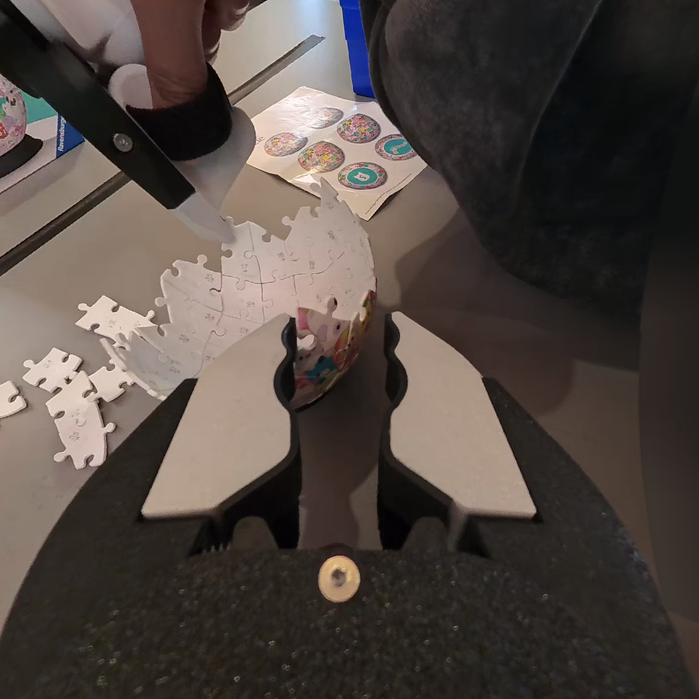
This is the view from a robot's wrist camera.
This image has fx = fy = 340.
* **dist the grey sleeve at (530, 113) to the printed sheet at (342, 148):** 26.6 centimeters.
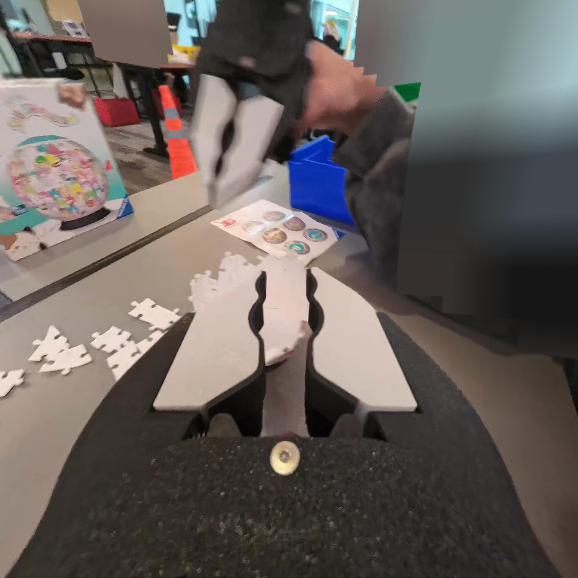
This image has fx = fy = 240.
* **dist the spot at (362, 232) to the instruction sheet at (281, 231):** 16.8 centimeters.
